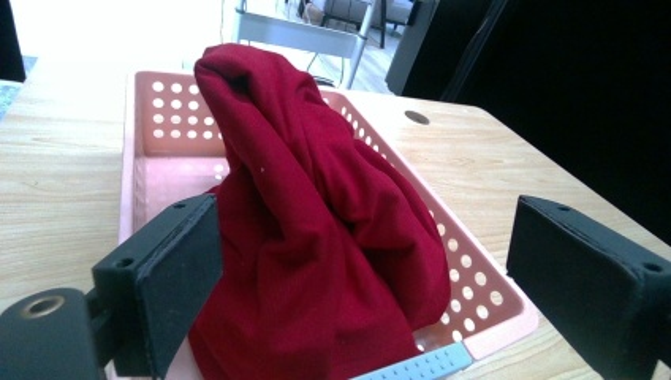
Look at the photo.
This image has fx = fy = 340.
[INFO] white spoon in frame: No.
[INFO] pixel of the cloth: 317,238
